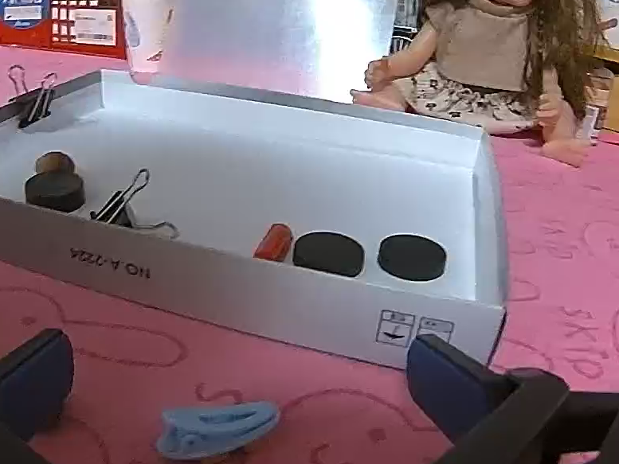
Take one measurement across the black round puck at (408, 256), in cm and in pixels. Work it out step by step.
True size ≈ 3.2 cm
Edges: (378, 251), (444, 264)
Size in pixels = sqrt((444 - 378)^2 + (264 - 251)^2) = 67 px
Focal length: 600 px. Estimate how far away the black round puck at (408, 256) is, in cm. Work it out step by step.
Distance from the camera = focal length * true size / size in pixels = 600 * 3.2 / 67 = 28.7 cm
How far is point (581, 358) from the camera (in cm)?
21.7
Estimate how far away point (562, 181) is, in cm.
40.3
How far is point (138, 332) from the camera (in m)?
0.22
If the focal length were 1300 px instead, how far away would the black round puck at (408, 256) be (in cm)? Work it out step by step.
Distance from the camera = focal length * true size / size in pixels = 1300 * 3.2 / 67 = 62.1 cm
